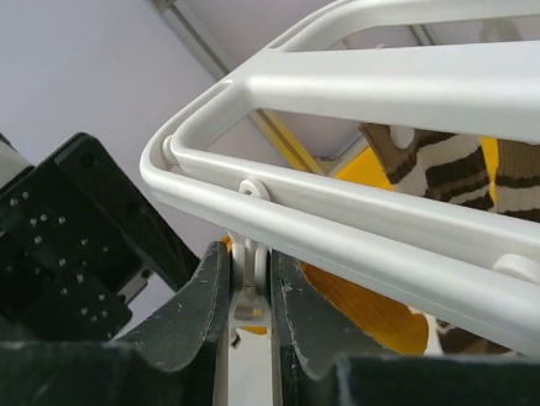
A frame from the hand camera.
the surface at (357,213) depth from viewpoint (inches) = 4
the surface at (41,287) → the surface at (239,238) length (inches) = 6
estimated depth of the surface at (308,32) (inches) = 8
the surface at (214,246) depth from viewpoint (inches) = 5
true distance the surface at (214,246) to the surface at (46,149) (inches) = 28
